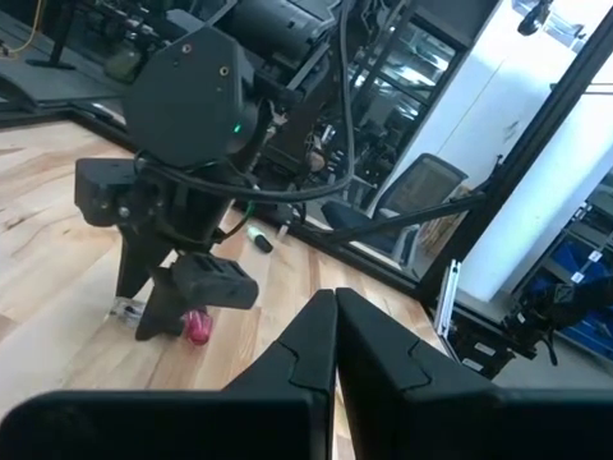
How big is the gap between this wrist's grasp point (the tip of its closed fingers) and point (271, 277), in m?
0.464

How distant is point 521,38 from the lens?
3.597m

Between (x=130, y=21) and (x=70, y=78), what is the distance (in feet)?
2.812

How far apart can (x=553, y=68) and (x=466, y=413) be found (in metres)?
4.398

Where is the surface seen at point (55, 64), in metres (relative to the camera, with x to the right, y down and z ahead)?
(-2.500, -1.646, 4.054)

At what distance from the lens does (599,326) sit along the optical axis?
3.853 meters

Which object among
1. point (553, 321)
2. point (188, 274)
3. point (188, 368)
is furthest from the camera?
point (553, 321)

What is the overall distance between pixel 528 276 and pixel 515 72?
183.1 cm

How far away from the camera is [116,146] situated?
0.701 meters

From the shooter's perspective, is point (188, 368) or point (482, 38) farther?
point (482, 38)

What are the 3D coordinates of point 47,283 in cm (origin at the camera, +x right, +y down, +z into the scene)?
(-21.6, 4.4, 33.8)

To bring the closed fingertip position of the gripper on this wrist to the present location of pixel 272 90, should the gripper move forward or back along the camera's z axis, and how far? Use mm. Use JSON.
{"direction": "forward", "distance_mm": 163}

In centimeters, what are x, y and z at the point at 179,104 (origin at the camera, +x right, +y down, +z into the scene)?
(-7.1, -7.0, 23.1)

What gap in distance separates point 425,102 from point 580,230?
1774 millimetres

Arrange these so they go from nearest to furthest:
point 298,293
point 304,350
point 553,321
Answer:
point 304,350
point 298,293
point 553,321

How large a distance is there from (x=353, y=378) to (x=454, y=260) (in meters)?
0.755

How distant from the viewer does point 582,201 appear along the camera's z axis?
3.582 metres

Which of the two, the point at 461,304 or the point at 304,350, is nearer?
the point at 304,350

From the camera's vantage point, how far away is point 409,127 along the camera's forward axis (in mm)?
3819

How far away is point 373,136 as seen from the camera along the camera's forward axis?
2730 millimetres

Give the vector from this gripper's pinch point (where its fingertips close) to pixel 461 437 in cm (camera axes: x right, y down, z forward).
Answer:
(0.7, 0.1, -6.8)

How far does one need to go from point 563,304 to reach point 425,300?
0.248 metres

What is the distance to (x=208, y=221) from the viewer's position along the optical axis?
0.975ft

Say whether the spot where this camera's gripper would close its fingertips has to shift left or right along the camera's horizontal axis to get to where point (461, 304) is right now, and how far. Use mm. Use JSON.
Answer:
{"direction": "right", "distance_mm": 316}

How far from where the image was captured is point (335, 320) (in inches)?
3.34

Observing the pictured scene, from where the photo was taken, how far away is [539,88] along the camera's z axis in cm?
365.7

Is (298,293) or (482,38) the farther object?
(482,38)
